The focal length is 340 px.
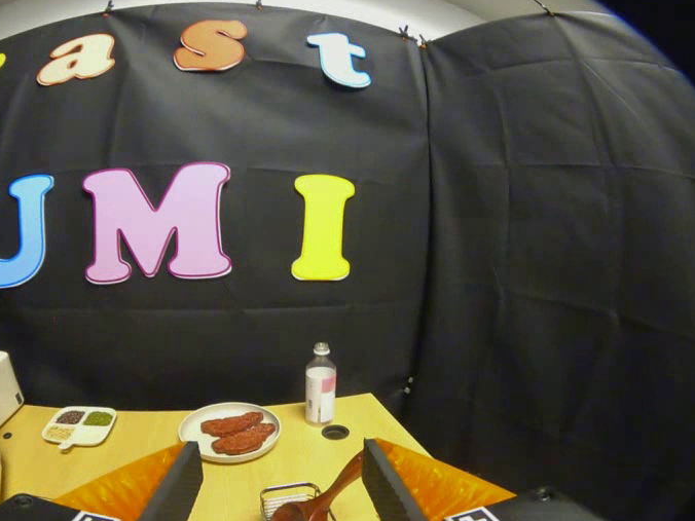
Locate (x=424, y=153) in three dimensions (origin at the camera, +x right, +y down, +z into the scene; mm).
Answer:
(275, -418, 1065)

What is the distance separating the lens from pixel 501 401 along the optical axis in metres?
0.773

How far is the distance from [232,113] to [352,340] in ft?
2.590

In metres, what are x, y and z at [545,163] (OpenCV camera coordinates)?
(0.544, -0.307, 0.735)

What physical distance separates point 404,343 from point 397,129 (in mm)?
793

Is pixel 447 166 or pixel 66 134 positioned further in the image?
pixel 447 166

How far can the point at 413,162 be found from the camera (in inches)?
40.78

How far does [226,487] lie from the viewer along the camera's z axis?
1.237 feet

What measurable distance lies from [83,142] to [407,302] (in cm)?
106.0

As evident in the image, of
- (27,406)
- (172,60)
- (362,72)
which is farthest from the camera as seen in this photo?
(362,72)

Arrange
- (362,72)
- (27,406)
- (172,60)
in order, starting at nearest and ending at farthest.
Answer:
(27,406)
(172,60)
(362,72)

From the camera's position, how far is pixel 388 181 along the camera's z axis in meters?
0.984

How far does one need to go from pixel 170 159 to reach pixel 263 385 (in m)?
0.710

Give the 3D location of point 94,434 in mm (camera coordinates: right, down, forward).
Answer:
(-493, 387, 419)

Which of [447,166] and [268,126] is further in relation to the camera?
[447,166]

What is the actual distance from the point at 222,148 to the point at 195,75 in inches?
10.84

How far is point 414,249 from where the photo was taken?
1038 mm

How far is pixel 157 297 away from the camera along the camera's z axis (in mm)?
673

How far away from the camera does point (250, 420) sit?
57.6 cm

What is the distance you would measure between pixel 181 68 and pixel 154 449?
105.0 cm

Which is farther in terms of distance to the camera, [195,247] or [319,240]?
[319,240]

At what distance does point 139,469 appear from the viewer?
0.266ft

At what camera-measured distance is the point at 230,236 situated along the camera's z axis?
75.5cm
